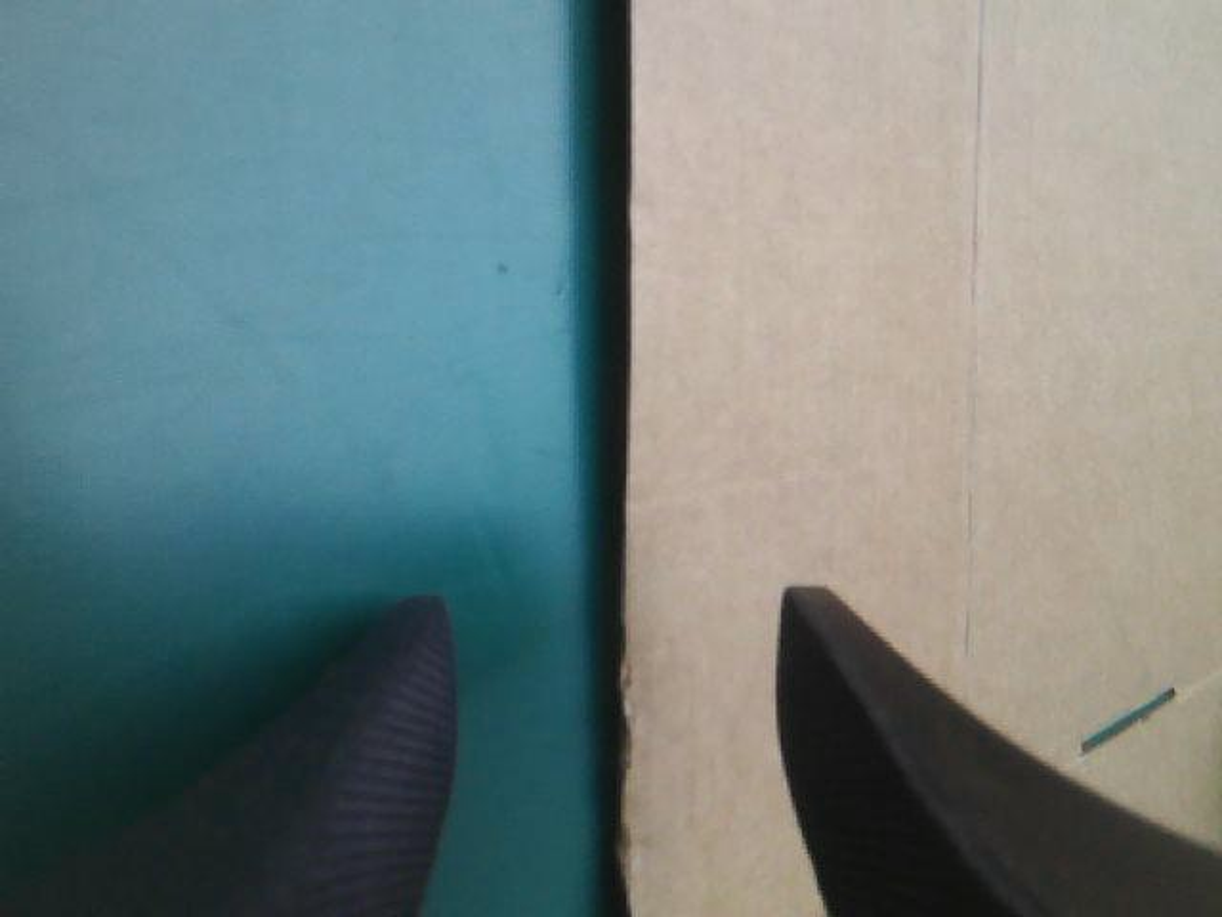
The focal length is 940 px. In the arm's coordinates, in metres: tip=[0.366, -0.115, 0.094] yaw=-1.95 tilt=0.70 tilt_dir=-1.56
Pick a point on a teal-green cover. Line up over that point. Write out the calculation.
Teal-green cover: at (287, 287)
Where the gripper would land: (534, 623)
Gap right in the image: about -0.032 m
Gap up in the image: about 0.048 m
Image right, in the arm's axes = (cos(yaw), sin(yaw)) = (cos(-1.95), sin(-1.95)) = (-0.370, -0.929)
Image up, in the arm's axes = (-sin(yaw), cos(yaw)) = (0.929, -0.370)
Move = gap right * image right + gap up * image up = -0.032 * (-0.370, -0.929) + 0.048 * (0.929, -0.370) = (0.056, 0.012) m
Goal = tip + move = (0.366, -0.115) + (0.056, 0.012) = (0.422, -0.103) m
Distance to move = sqrt(0.056^2 + 0.012^2) = 0.057 m
Lined up to begin with (within 0.02 m)? 0.057 >= 0.02, so no
